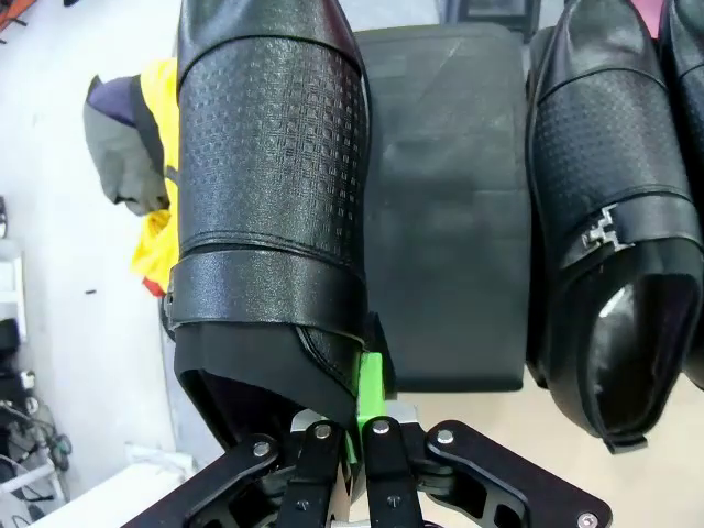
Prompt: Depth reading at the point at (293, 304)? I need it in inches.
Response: Close to 4.2 in.

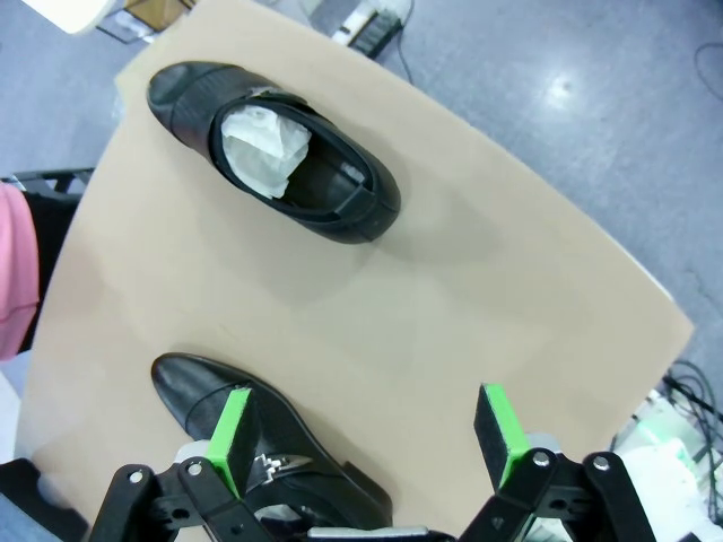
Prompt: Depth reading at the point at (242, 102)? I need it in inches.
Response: Close to 9.7 in.

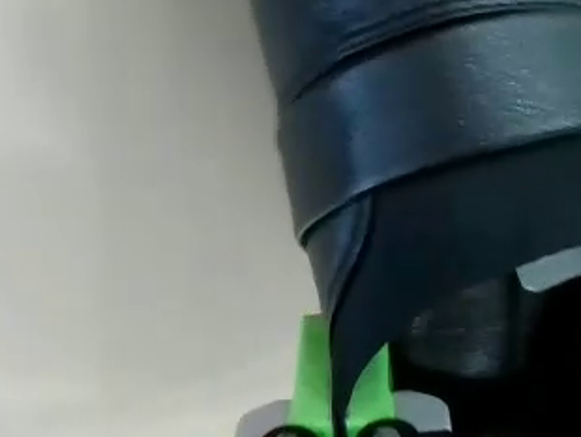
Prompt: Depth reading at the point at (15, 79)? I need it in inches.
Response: Close to 8.4 in.

